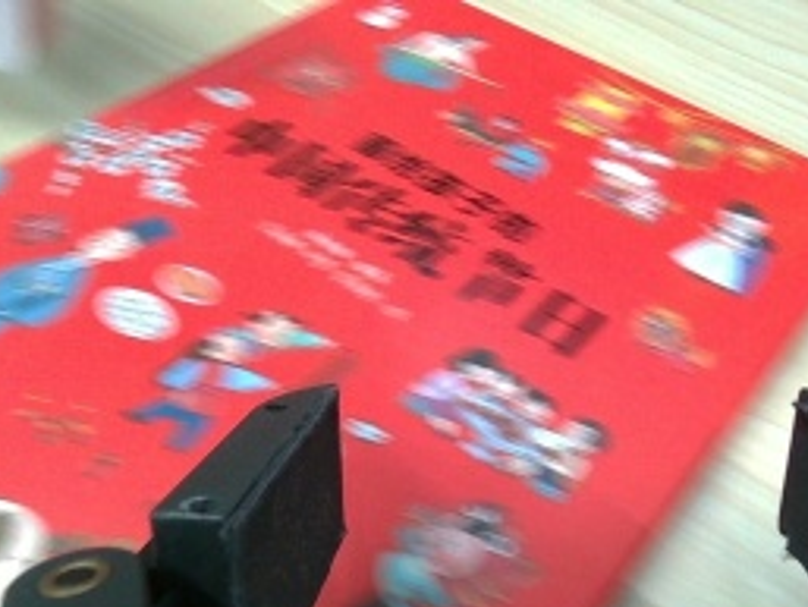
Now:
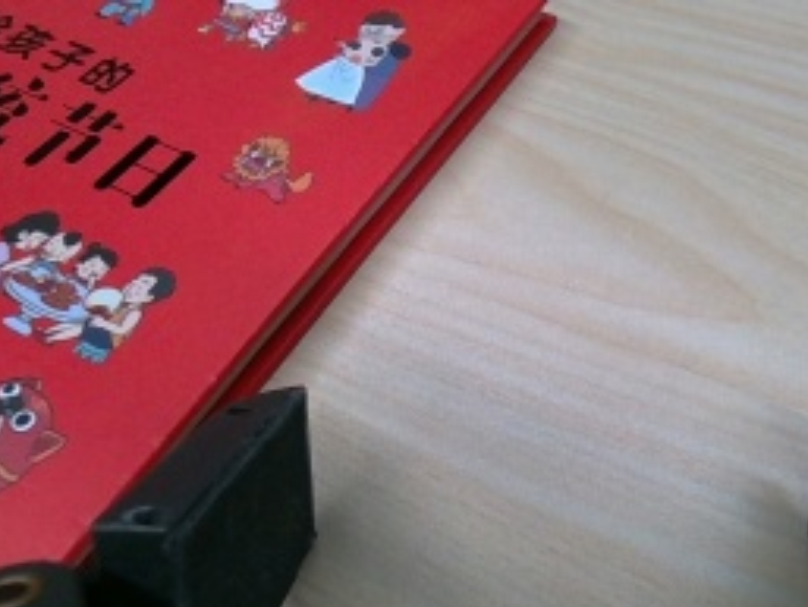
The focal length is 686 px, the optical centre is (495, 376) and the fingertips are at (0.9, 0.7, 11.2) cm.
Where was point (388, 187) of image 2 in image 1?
[767, 370]
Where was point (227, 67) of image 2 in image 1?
[616, 236]
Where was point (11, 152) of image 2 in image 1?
[449, 287]
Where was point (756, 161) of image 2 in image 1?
out of view
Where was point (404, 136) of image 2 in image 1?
[781, 327]
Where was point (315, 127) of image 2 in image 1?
[703, 305]
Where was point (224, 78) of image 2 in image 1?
[615, 245]
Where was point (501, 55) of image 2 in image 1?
out of view
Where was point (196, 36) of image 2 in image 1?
[584, 201]
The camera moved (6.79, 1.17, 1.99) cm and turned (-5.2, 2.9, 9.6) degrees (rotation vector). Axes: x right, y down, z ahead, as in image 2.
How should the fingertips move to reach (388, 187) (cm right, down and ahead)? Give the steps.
Match in image 1: (767, 370)
Lens distortion: small
Without the rotation = (767, 370) rotated by (5.2, -2.9, -9.6) degrees = (720, 266)
Parallax in x = 720 - 388 = 332 px
Pixels from centre = 720 - 495 = 225 px
Depth = (focal length × move right - pixels from centre × move ahead) / parallax = (686 × 6.79 - 225 × 1.99) / 332 = (4657.94 - 447.75) / 332 = 4210.19 / 332 = 12.7 cm
Right of the camera = (x - centre x) × depth / focal length = (388 - 495) × 12.7 / 686 = -2.0 cm
Down from the camera = (y - centre y) × depth / focal length = (187 - 376) × 12.7 / 686 = -3.5 cm
Offset = (right, down, depth) - fingertips = (-2.0, -3.5, 12.7) - (0.9, 0.7, 11.2) = (-2.9, -4.2, 1.5) cm
Would the fingertips close on that exact spot? no
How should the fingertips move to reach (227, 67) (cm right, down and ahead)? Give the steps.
Match in image 1: (616, 236)
Lens distortion: small
Without the rotation = (616, 236) rotated by (5.2, -2.9, -9.6) degrees = (552, 155)
Parallax in x = 552 - 227 = 325 px
Pixels from centre = 552 - 495 = 57 px
Depth = (focal length × move right - pixels from centre × move ahead) / parallax = (686 × 6.79 - 57 × 1.99) / 325 = (4657.94 - 113.43) / 325 = 4544.51 / 325 = 14.0 cm
Right of the camera = (x - centre x) × depth / focal length = (227 - 495) × 14.0 / 686 = -5.5 cm
Down from the camera = (y - centre y) × depth / focal length = (67 - 376) × 14.0 / 686 = -6.3 cm
Offset = (right, down, depth) - fingertips = (-5.5, -6.3, 14.0) - (0.9, 0.7, 11.2) = (-6.4, -7.0, 2.8) cm
Would the fingertips close on that exact spot? no
